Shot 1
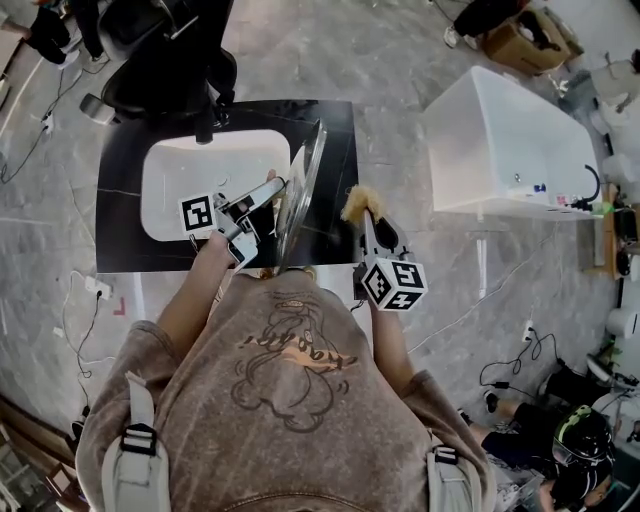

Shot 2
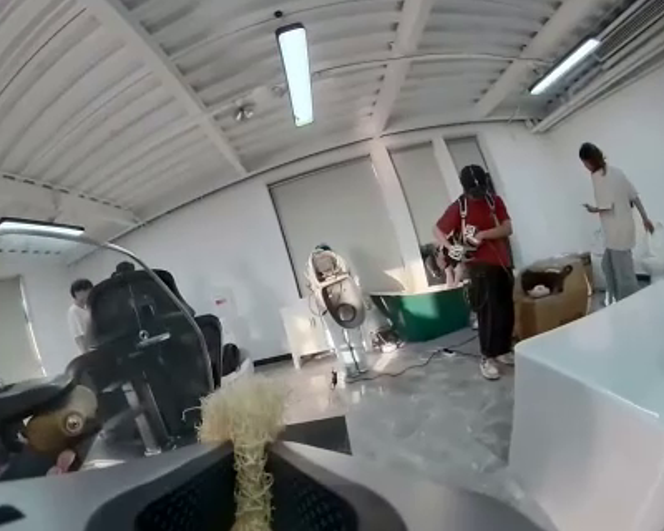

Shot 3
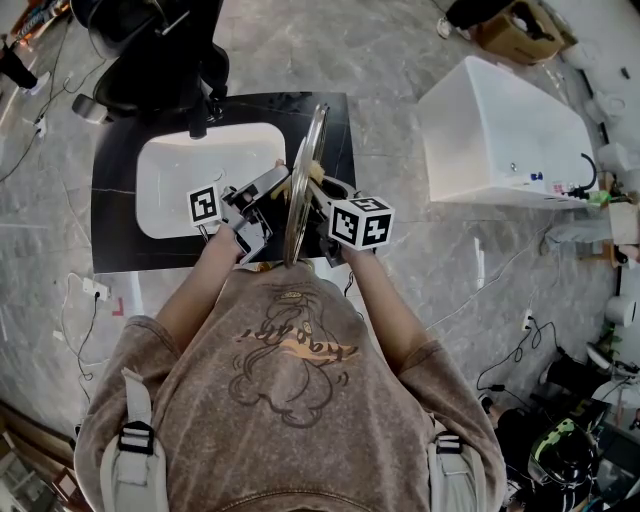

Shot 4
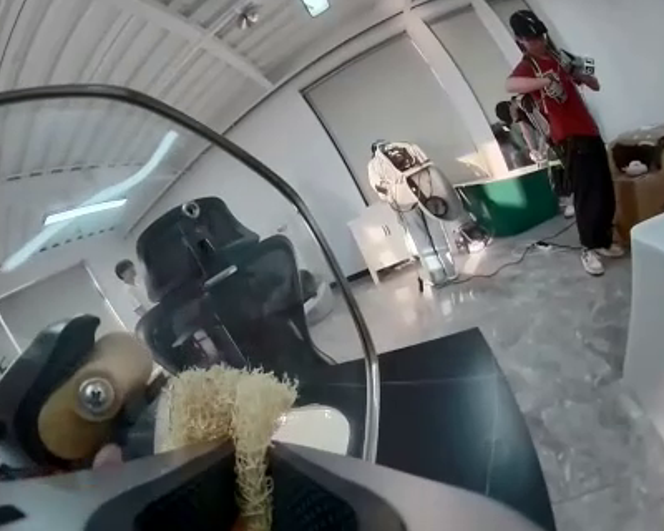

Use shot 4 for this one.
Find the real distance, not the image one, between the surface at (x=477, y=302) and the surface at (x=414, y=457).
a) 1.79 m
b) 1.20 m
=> a)
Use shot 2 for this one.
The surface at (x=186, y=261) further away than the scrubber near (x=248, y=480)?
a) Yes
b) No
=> a)
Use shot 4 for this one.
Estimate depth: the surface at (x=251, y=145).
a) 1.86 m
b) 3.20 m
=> b)
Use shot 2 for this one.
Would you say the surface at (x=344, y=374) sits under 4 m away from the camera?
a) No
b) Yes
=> b)
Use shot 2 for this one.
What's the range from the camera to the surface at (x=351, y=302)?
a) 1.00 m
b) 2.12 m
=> b)
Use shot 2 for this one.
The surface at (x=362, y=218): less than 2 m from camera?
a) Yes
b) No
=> b)
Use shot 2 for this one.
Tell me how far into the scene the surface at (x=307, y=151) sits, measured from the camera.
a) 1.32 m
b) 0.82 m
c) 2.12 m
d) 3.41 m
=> d)
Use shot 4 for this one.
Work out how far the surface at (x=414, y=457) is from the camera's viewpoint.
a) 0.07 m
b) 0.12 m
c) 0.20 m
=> c)
